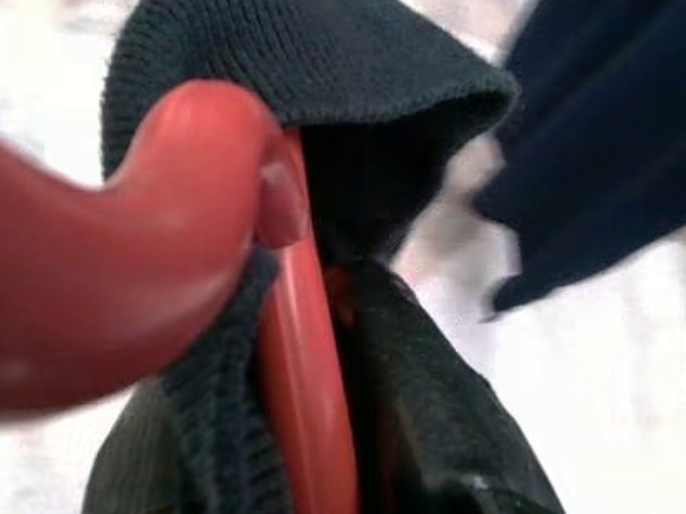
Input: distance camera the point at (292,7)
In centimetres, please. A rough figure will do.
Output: around 8 centimetres
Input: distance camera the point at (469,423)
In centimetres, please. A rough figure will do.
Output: around 6 centimetres
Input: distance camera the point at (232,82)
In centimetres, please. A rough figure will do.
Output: around 7 centimetres
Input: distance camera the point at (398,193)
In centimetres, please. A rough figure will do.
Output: around 10 centimetres
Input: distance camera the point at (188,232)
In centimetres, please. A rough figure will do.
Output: around 6 centimetres
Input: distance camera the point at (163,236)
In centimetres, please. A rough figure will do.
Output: around 6 centimetres
